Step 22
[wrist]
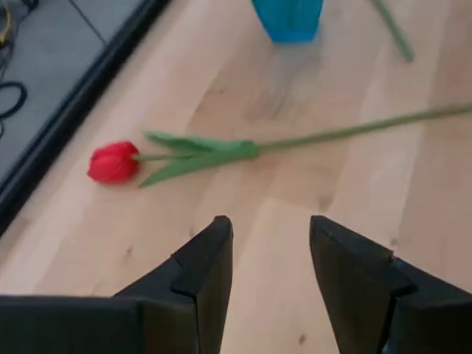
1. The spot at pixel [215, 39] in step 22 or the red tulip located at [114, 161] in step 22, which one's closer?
red tulip located at [114, 161] in step 22
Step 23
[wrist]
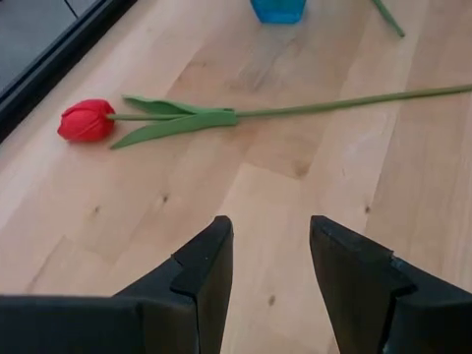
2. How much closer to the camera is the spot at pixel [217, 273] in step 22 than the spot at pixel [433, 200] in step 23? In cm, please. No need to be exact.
13
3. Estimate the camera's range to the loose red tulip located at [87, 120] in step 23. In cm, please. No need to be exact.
25
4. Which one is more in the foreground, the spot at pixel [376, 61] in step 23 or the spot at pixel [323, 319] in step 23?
spot at pixel [323, 319] in step 23
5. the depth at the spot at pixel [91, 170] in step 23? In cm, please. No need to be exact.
25
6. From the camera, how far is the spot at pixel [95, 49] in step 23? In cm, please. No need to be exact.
33
